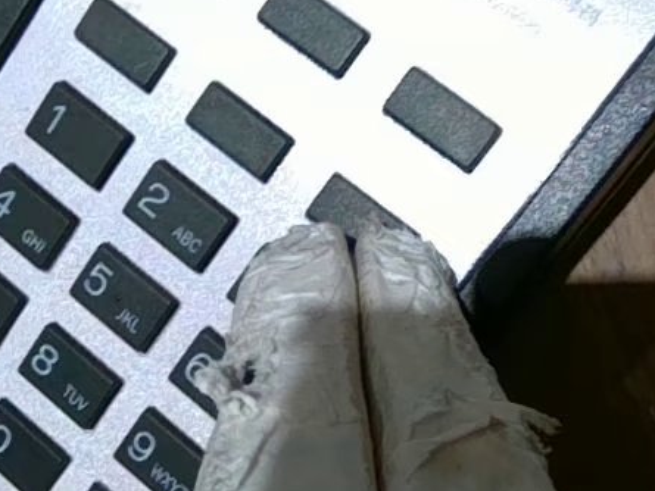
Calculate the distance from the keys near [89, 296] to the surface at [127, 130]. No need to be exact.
About 0.03 m
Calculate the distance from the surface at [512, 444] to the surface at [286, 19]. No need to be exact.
About 0.08 m
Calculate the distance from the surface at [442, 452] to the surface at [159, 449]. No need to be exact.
About 0.07 m
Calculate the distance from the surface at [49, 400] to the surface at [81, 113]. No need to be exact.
About 0.05 m
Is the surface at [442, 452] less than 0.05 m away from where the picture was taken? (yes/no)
No
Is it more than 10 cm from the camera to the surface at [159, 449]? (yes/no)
Yes
